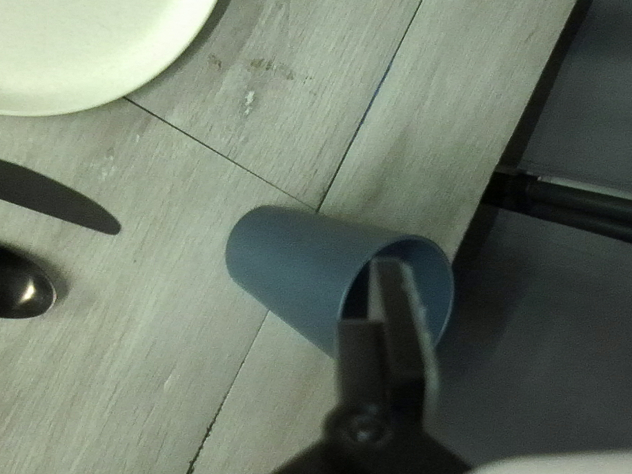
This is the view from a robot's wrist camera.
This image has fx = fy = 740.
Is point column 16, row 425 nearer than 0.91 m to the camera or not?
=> yes
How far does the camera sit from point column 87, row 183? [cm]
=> 46.0
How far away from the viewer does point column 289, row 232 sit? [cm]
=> 47.8
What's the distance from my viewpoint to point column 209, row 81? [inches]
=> 19.3
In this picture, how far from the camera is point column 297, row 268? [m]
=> 0.446
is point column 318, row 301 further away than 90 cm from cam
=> no
